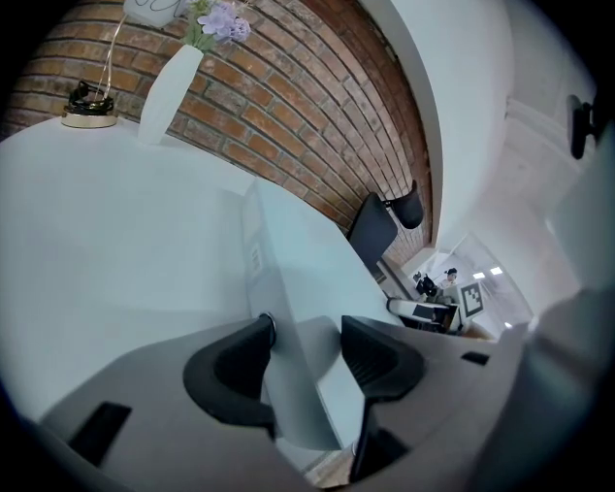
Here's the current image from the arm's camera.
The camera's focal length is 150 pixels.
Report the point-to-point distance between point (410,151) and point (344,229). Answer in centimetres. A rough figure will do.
60

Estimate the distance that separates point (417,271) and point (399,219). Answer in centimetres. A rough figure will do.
220

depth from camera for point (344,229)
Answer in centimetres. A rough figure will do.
89

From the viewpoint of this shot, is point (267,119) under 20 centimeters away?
no

